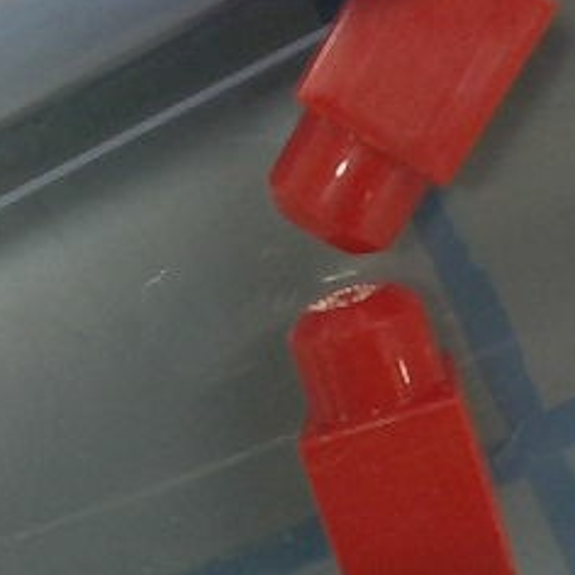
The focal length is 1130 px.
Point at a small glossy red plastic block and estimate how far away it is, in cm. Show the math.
Position in the image: (400, 473)
Endpoints: (308, 474), (470, 420)
Span in pixels = √((470 - 308)² + (474 - 420)²) = 171 px
True span ≈ 3.1 cm
Depth = focal length · true span / span in pixels = 1130 · 3.1 / 171 = 20.5 cm
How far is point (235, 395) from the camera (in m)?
0.24
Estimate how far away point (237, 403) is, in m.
0.24
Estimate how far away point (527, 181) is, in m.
0.23
